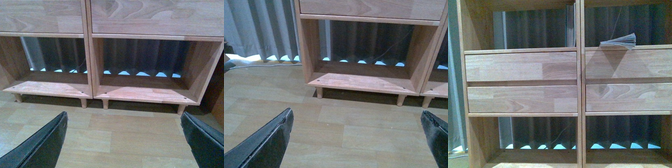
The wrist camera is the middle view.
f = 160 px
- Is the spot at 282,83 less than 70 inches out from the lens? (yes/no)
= yes
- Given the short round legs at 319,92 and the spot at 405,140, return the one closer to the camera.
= spot at 405,140
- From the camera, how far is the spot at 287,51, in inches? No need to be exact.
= 47
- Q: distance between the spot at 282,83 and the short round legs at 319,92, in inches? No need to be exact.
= 13
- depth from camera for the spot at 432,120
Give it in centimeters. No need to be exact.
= 9
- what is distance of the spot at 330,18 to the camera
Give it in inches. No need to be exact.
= 25
